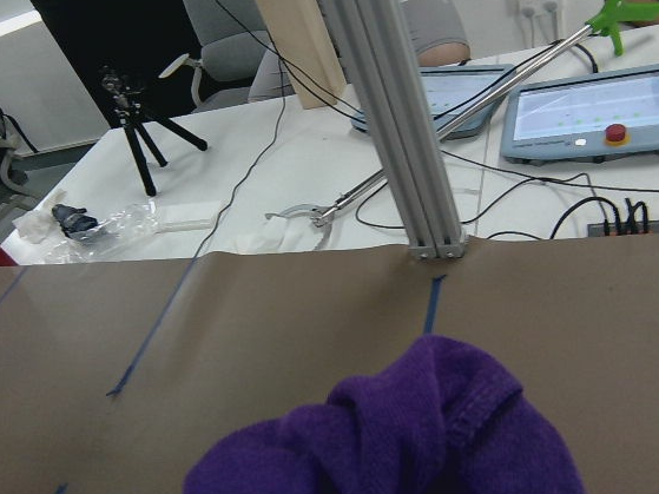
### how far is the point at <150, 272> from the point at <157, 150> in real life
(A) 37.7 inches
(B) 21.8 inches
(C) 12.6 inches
B

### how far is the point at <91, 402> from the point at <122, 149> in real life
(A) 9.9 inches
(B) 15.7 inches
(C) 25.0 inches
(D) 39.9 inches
D

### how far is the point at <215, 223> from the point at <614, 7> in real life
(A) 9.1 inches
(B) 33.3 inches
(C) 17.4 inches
B

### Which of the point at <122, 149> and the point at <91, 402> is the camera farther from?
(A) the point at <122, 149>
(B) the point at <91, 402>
A

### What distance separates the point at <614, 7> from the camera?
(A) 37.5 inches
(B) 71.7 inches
A

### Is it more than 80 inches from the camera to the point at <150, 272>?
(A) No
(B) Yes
A

